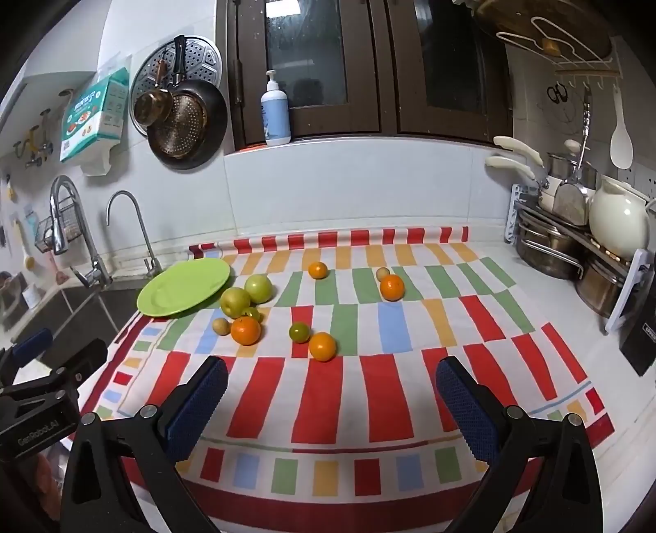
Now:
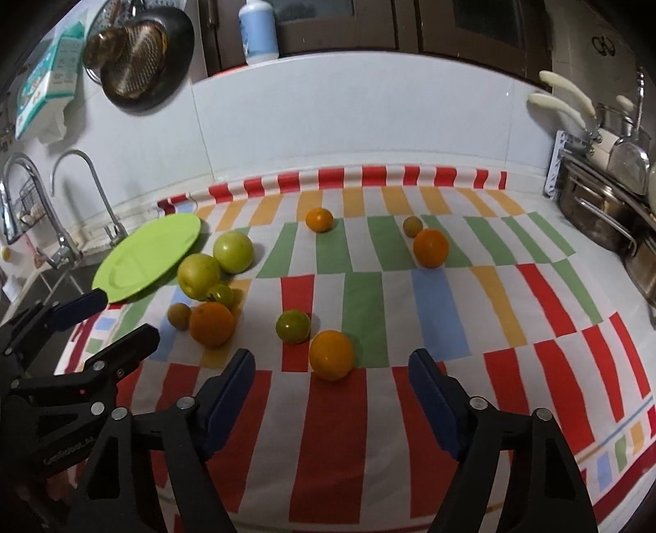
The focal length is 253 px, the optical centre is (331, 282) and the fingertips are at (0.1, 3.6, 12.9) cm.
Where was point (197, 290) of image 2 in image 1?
[234, 311]
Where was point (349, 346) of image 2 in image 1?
[333, 340]
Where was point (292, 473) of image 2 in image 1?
[295, 415]
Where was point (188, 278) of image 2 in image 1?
[229, 302]
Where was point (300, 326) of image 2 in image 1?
[304, 332]
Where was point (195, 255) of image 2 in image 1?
[232, 288]
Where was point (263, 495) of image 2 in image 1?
[274, 429]
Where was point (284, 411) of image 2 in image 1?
[291, 381]
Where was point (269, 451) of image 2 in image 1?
[280, 403]
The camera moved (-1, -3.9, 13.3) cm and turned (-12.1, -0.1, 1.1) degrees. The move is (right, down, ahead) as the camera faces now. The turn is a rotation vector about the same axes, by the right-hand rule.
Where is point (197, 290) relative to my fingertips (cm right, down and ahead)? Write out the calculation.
In image 1: (234, 311)
Lens distortion: too large to triangulate
Depth ~ 23.0 cm
Right of the camera ~ -13.6 cm
Down from the camera ~ 0.9 cm
Offset = (right, down, depth) - fingertips = (-13.6, 0.9, 23.0) - (0.1, 3.6, 12.9) = (-13.7, -2.7, 10.1) cm
Between the fingers? no
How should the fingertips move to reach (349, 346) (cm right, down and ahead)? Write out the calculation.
In image 1: (333, 340)
Lens distortion: small
With the camera's turn undone = (333, 340) rotated by (12.1, 0.1, -1.1) degrees = (334, 286)
Disparity in y = 286 - 346 = -60 px
Pixels from centre = 286 - 282 = 4 px
Depth = (focal length * move down - pixels from centre * move ahead) / disparity = (253 * (-3.9) - 4 * 13.3) / (-60) = (-986.7 - 53.2) / (-60) = -1039.9 / (-60) = 17.3 cm
Right of the camera = (x - centre x) * depth / focal length = (349 - 331) * 17.3 / 253 = 1.2 cm
Down from the camera = (y - centre y) * depth / focal length = (346 - 282) * 17.3 / 253 = 4.4 cm
Offset = (right, down, depth) - fingertips = (1.2, 4.4, 17.3) - (0.1, 3.6, 12.9) = (1.1, 0.8, 4.4) cm
Between the fingers? no
